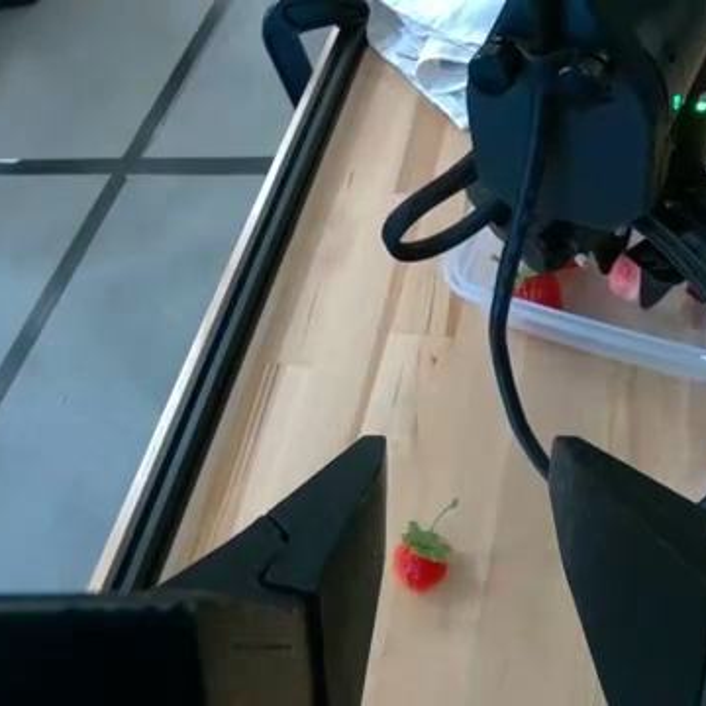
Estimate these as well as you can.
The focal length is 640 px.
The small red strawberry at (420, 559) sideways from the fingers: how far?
0.5 inches left
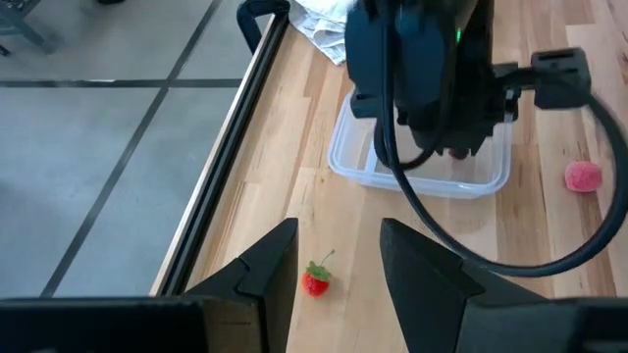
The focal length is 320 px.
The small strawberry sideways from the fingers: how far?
0.4 inches left
